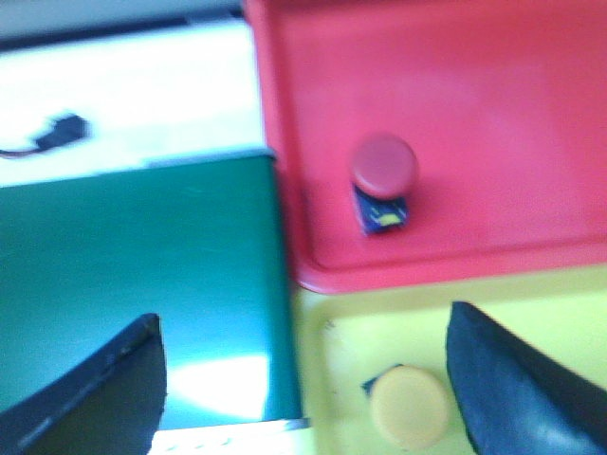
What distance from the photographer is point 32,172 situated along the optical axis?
14.60 inches

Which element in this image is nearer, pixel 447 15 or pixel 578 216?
pixel 578 216

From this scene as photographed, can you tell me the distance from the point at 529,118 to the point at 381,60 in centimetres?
12.2

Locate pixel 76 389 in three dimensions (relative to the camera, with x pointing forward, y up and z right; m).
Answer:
(0.080, -0.029, -0.038)

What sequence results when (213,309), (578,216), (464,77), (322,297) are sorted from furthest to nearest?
(464,77)
(578,216)
(322,297)
(213,309)

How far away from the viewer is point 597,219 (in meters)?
0.327

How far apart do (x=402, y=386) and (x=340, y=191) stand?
0.155 metres

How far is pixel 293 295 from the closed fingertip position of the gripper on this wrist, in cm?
15.1

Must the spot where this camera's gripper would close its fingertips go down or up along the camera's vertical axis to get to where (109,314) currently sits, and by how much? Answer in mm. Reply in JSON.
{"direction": "down", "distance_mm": 22}

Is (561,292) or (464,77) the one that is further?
(464,77)

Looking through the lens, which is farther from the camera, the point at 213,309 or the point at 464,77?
the point at 464,77

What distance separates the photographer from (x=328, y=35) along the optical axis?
0.391m

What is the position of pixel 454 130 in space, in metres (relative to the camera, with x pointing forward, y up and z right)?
(0.357, 0.066, 0.118)

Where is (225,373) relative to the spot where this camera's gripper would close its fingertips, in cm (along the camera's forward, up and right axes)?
(13.1, -5.1, -4.3)

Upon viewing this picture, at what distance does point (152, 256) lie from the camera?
26.9cm

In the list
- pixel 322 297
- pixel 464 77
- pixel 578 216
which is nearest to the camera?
pixel 322 297

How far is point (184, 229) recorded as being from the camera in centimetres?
27.2

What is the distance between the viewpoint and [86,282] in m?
0.267

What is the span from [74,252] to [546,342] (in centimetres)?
30.0

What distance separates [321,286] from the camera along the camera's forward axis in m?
0.297

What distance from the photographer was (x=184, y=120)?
0.377 meters

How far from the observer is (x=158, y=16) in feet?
1.301

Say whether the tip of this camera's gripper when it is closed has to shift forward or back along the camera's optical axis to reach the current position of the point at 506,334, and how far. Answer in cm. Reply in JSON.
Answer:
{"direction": "back", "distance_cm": 2.2}

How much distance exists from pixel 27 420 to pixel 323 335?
25.7 cm

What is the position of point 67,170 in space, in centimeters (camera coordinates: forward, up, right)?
(36.9, 3.6, -18.3)

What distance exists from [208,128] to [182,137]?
0.022m

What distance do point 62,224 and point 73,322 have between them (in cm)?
5.9
